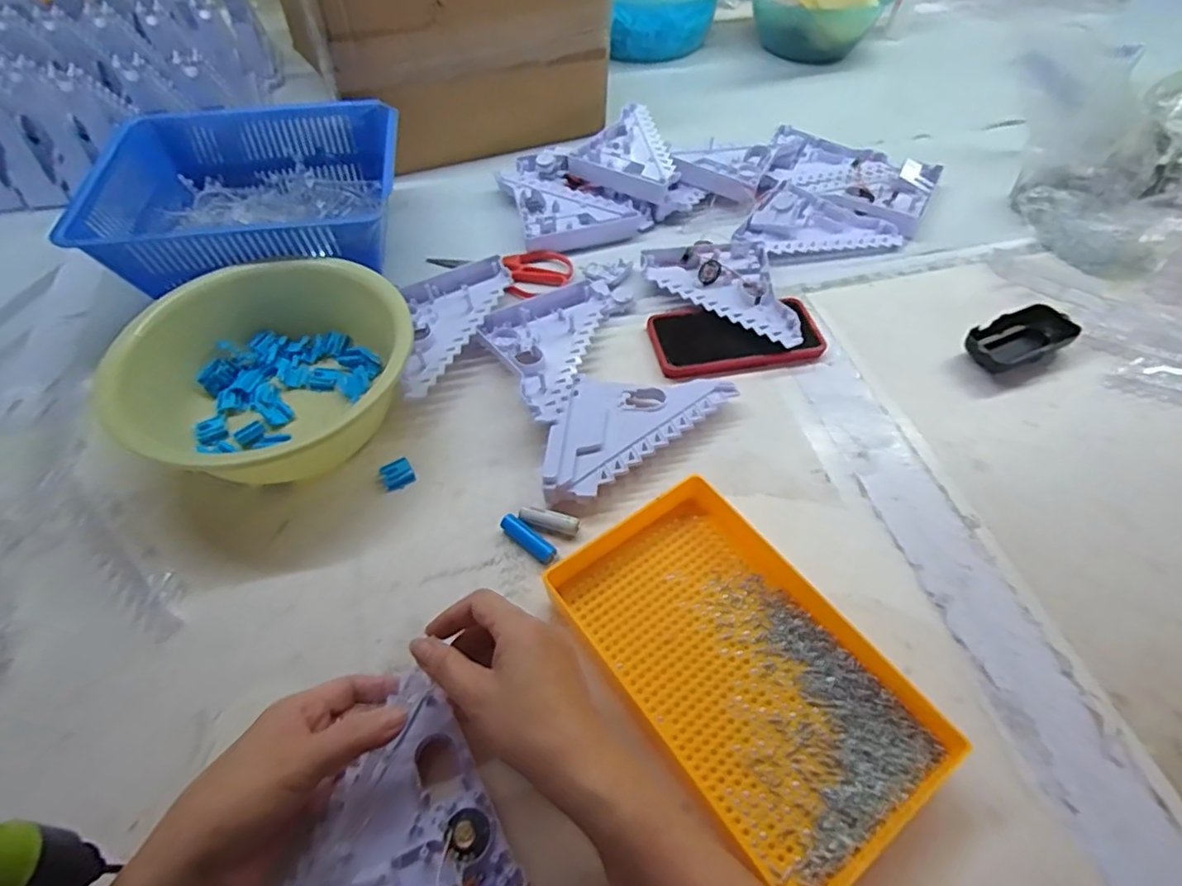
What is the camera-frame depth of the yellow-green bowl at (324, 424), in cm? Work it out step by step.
Edge pixels: (95, 372), (403, 372)
True size across the view ≈ 26.9 cm
Apparent size = 403 − 95 = 308 px
Focal length ≈ 620 px
Depth = focal length × true size ÷ apparent size = 620 × 26.9 ÷ 308 = 54.1 cm
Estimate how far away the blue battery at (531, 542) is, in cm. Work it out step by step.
Edge pixels: (502, 518), (554, 560)
True size across the view ≈ 5.2 cm
Apparent size = √((554 − 502)² + (560 − 518)²) = 67 px
Depth = focal length × true size ÷ apparent size = 620 × 5.2 ÷ 67 = 48.1 cm
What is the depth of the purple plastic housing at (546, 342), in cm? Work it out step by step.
Edge pixels: (509, 368), (612, 299)
True size across the view ≈ 11.9 cm
Apparent size = √((612 − 509)² + (368 − 299)²) = 124 px
Depth = focal length × true size ÷ apparent size = 620 × 11.9 ÷ 124 = 59.5 cm
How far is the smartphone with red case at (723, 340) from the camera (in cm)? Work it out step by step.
Edge pixels: (653, 348), (817, 326)
True size across the view ≈ 16.4 cm
Apparent size = √((817 − 653)² + (348 − 326)²) = 165 px
Depth = focal length × true size ÷ apparent size = 620 × 16.4 ÷ 165 = 61.6 cm
